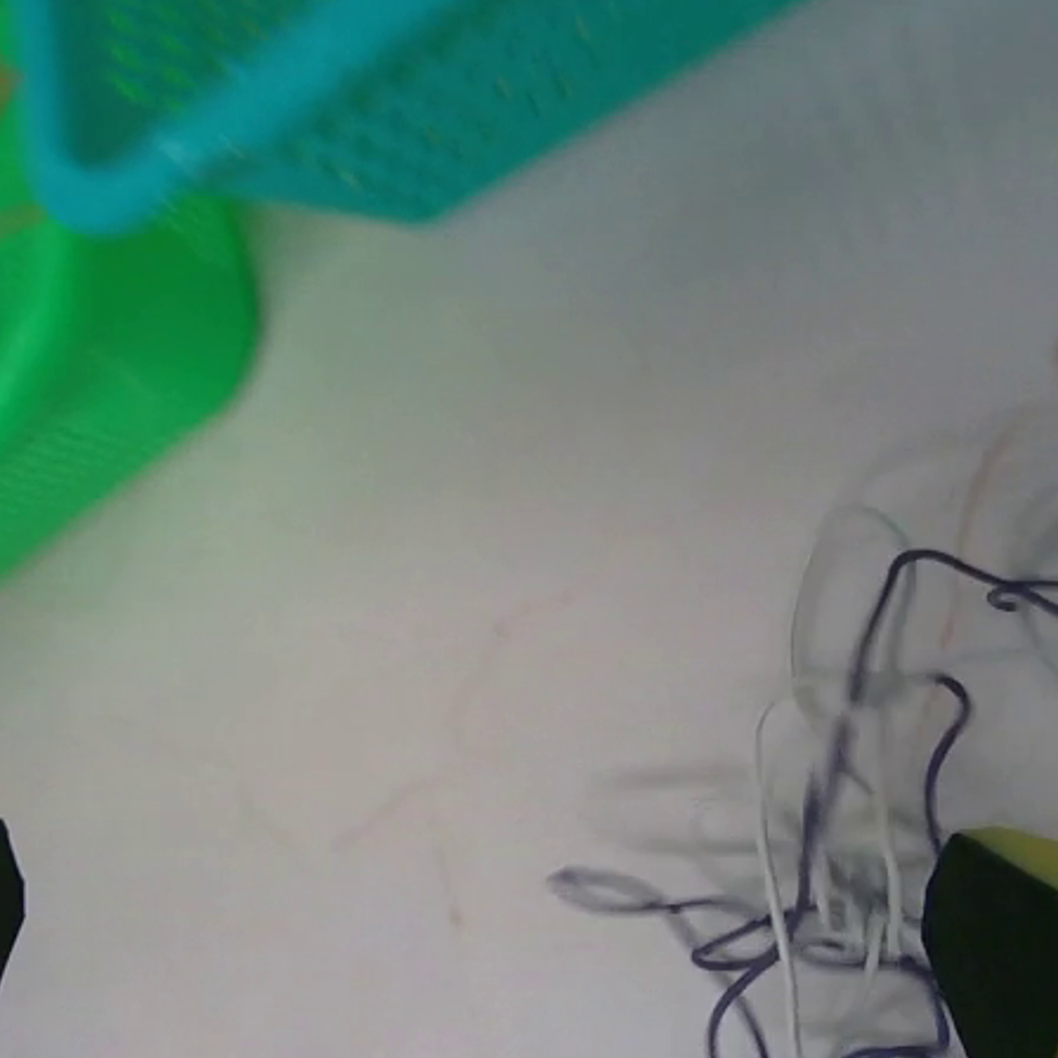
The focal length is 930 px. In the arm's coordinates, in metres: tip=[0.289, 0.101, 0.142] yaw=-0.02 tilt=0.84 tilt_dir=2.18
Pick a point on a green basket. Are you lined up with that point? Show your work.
Green basket: at (72, 393)
Going straight down, the gripper lands at: (798, 784)
Gap right in the image ≈ -0.166 m
Gap up in the image ≈ 0.098 m
Image right, in the arm's axes = (cos(yaw), sin(yaw)) = (cos(-0.02), sin(-0.02)) = (1.000, -0.020)
Image up, in the arm's axes = (-sin(yaw), cos(yaw)) = (0.020, 1.000)
Move = gap right × image right + gap up × image up = -0.166 × (1.000, -0.020) + 0.098 × (0.020, 1.000) = (-0.164, 0.101) m
Target = tip + move = (0.289, 0.101) + (-0.164, 0.101) = (0.125, 0.202) m
Length of the move = √((-0.164)² + 0.101²) = 0.193 m
Lined up (within 0.02 m)? 0.193 ≥ 0.02, so no
